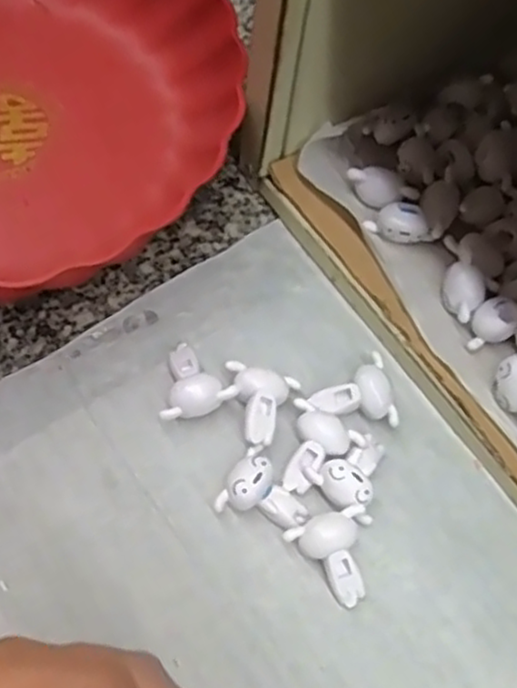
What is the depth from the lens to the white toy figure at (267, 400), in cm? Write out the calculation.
Opposite edges: (258, 367), (258, 450)
Actual size across the view: about 3.6 cm
Apparent size = 450 - 367 = 83 px
Focal length: about 700 px
Distance = focal length * actual size / apparent size = 700 * 3.6 / 83 = 30.4 cm
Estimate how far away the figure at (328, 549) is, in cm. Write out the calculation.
Opposite edges: (349, 506), (349, 609)
Actual size across the view: about 4.1 cm
Apparent size = 609 - 506 = 103 px
Distance = focal length * actual size / apparent size = 700 * 4.1 / 103 = 27.9 cm
